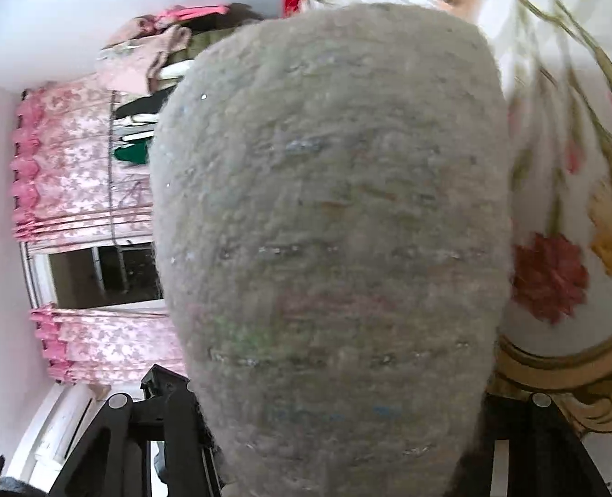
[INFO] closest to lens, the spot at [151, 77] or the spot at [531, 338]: spot at [531, 338]
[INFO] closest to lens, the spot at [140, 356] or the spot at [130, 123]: spot at [130, 123]
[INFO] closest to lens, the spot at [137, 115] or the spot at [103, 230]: spot at [137, 115]
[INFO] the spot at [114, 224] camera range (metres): 1.75
